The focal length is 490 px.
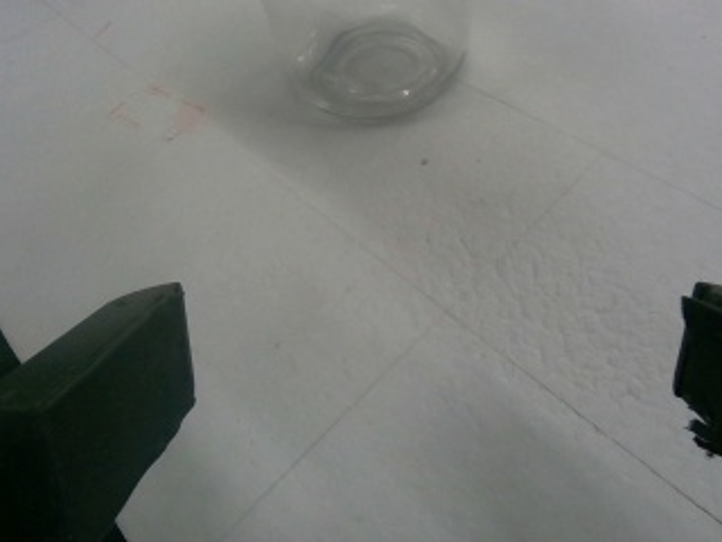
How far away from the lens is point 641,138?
187 millimetres

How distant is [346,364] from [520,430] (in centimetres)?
5.5

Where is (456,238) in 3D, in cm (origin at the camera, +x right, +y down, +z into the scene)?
(3.4, -1.2, 17.4)

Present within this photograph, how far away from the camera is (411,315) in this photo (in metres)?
0.160

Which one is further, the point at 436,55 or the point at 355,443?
the point at 436,55

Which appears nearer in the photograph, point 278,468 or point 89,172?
point 278,468

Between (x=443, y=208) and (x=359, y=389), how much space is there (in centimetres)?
7.4

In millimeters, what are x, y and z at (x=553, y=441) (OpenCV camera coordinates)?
(54, 47, 133)

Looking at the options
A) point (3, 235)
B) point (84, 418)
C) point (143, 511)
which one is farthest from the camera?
point (3, 235)

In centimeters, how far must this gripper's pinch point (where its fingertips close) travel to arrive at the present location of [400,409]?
4.7

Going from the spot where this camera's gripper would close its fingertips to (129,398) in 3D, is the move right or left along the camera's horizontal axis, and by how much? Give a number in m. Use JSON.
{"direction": "left", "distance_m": 0.048}

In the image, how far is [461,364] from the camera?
0.489 ft

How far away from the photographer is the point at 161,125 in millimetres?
230

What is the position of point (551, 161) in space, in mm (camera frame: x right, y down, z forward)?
(74, -43, 187)

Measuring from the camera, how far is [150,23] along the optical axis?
0.282 metres

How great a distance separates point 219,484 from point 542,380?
0.098 meters

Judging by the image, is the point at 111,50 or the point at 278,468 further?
the point at 111,50

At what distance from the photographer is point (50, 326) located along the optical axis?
178 millimetres

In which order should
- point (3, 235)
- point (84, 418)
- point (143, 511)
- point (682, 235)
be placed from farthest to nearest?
point (3, 235) → point (682, 235) → point (143, 511) → point (84, 418)

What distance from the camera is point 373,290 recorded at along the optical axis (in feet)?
0.549

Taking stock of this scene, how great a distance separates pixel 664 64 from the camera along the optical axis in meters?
0.208

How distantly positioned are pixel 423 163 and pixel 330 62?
0.083m

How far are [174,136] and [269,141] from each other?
46mm

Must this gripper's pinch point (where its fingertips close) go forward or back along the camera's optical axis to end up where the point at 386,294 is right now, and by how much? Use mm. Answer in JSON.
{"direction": "forward", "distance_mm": 54}

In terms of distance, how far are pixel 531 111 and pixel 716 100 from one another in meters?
0.075

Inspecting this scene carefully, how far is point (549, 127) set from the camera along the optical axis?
0.197 meters

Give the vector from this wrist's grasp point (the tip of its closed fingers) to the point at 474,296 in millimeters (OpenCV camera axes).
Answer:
(23, 2, 49)
